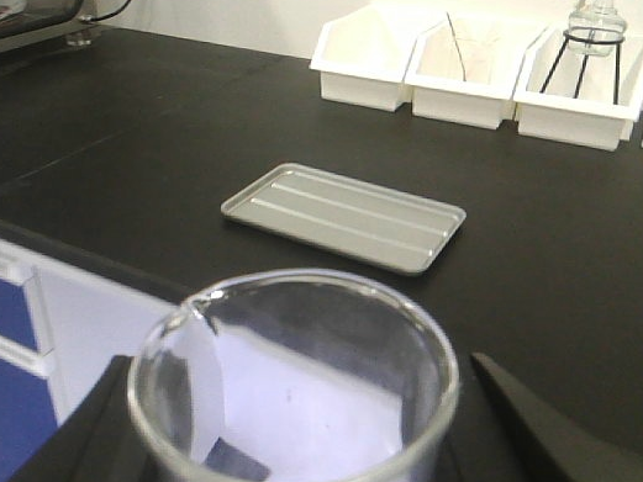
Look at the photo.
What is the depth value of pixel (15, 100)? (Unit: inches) About 38.4 in.
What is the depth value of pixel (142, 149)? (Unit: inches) About 32.5 in.
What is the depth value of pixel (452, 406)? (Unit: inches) About 3.9 in.
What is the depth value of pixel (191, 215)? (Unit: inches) About 26.6 in.
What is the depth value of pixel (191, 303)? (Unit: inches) About 4.7 in.
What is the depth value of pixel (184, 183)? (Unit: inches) About 29.2 in.
